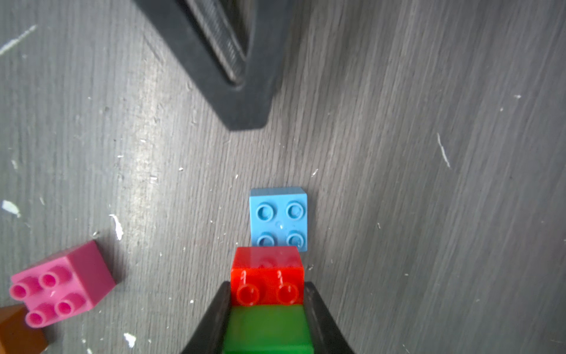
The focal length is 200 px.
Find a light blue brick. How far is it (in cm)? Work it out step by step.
Location: (278, 217)
Endpoints: (250, 219), (307, 219)
Apparent size = 307 - 250 = 57 px
Physical size: about 3.1 cm
Depth = focal length * physical size / apparent size = 200 * 3.1 / 57 = 10.9 cm
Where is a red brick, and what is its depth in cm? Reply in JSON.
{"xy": [267, 260], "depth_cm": 8.9}
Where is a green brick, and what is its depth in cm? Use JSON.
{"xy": [268, 328], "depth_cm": 7.4}
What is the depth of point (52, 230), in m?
0.120
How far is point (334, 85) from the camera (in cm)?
11.9
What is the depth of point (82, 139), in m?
0.114
